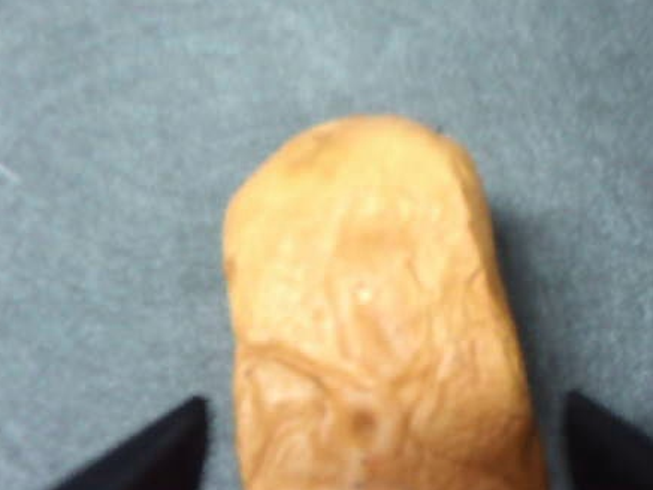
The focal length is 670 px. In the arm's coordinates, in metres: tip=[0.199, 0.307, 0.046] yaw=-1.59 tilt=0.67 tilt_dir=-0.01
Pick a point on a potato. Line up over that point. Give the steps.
Potato: at (390, 450)
Going straight down, the gripper lands at: (389, 416)
Gap right in the image ≈ -0.001 m
Gap up in the image ≈ -0.006 m
Image right, in the arm's axes = (cos(yaw), sin(yaw)) = (cos(-1.59), sin(-1.59)) = (-0.019, -1.000)
Image up, in the arm's axes = (-sin(yaw), cos(yaw)) = (1.000, -0.019)
Move = gap right × image right + gap up × image up = -0.001 × (-0.019, -1.000) + (-0.006) × (1.000, -0.019) = (-0.006, 0.001) m
New position = tip + move = (0.199, 0.307) + (-0.006, 0.001) = (0.193, 0.308) m
Distance to move = √((-0.006)² + 0.001²) = 0.006 m
Lined up before moving (within 0.02 m)? 0.006 < 0.02, so yes
